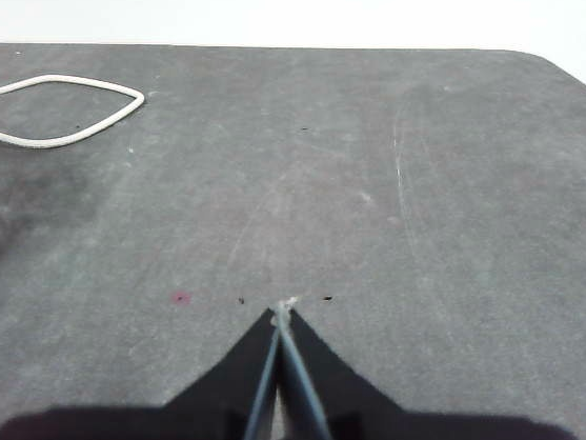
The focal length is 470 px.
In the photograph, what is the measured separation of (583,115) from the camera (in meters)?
0.540

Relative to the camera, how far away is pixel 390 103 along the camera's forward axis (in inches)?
21.73

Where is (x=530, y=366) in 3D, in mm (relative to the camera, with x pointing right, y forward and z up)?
(127, 256, -79)

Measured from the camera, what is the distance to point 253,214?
36.2 centimetres

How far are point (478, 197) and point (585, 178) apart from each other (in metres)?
0.112

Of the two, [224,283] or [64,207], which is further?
[64,207]

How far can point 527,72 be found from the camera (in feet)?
2.157

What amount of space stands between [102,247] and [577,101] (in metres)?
0.554

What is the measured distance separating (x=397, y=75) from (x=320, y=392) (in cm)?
60.5

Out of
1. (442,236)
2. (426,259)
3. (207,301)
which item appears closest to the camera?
(207,301)

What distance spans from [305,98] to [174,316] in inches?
13.90

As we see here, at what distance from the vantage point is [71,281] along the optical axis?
0.965ft

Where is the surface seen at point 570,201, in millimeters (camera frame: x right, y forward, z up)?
(226, 392, 15)

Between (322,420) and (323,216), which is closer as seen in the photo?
(322,420)

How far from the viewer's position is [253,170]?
416 millimetres

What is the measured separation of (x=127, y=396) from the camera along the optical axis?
0.231 metres

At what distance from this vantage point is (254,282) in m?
0.300

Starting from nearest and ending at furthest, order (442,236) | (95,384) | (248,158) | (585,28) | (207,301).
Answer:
(95,384)
(207,301)
(442,236)
(248,158)
(585,28)

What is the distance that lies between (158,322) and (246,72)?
43.4 cm

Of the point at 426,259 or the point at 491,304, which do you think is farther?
the point at 426,259

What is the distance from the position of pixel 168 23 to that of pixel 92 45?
11.4 centimetres

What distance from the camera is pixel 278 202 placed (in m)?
0.375

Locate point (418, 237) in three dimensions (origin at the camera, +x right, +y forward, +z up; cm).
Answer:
(9.1, 34.6, -1.3)
